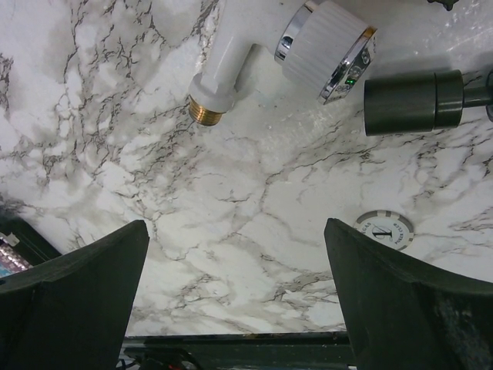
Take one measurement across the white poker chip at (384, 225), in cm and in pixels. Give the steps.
Real span ≈ 3.8 cm
Endpoints: (362, 216), (413, 239)
Apparent span = √((413 − 362)² + (239 − 216)²) = 56 px
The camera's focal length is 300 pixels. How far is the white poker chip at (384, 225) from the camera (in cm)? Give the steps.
Depth = focal length × real span / apparent span = 300 × 3.8 / 56 = 20.4 cm
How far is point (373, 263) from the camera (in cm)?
9.3
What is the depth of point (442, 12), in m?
0.130
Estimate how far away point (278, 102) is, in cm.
18.2
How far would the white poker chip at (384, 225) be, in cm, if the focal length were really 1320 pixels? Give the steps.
Depth = focal length × real span / apparent span = 1320 × 3.8 / 56 = 89.6 cm
